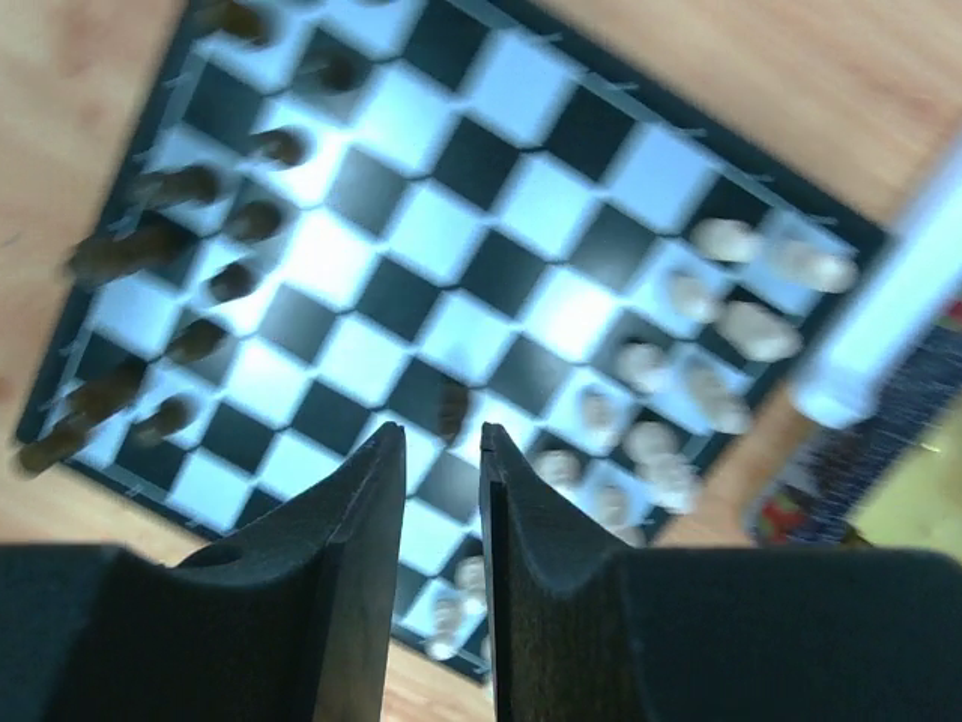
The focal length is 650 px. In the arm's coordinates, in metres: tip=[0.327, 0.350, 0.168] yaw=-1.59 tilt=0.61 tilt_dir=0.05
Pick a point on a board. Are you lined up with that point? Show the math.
Board: pixel (498, 194)
Going straight down, the gripper lands at: (469, 327)
Error right in the picture ≈ 0.011 m
Error up in the picture ≈ 0.054 m
Picture right, in the arm's axes = (cos(yaw), sin(yaw)) = (cos(-1.59), sin(-1.59)) = (-0.019, -1.000)
Picture up, in the arm's axes = (-sin(yaw), cos(yaw)) = (1.000, -0.019)
Move = error right * picture right + error up * picture up = 0.011 * (-0.019, -1.000) + 0.054 * (1.000, -0.019) = (0.054, -0.012) m
Goal = tip + move = (0.327, 0.350) + (0.054, -0.012) = (0.381, 0.338) m
Distance to move = sqrt(0.054^2 + (-0.012)^2) = 0.055 m
Lined up (within 0.02 m)? 0.055 >= 0.02, so no
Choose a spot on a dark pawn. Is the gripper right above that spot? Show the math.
Dark pawn: pixel (188, 184)
Going straight down, the gripper lands at: (469, 327)
Error right in the picture ≈ -0.102 m
Error up in the picture ≈ 0.059 m
Picture right, in the arm's axes = (cos(yaw), sin(yaw)) = (cos(-1.59), sin(-1.59)) = (-0.019, -1.000)
Picture up, in the arm's axes = (-sin(yaw), cos(yaw)) = (1.000, -0.019)
Move = error right * picture right + error up * picture up = -0.102 * (-0.019, -1.000) + 0.059 * (1.000, -0.019) = (0.061, 0.101) m
Goal = tip + move = (0.327, 0.350) + (0.061, 0.101) = (0.388, 0.451) m
Distance to move = sqrt(0.061^2 + 0.101^2) = 0.118 m
Lined up (within 0.02 m)? 0.118 >= 0.02, so no
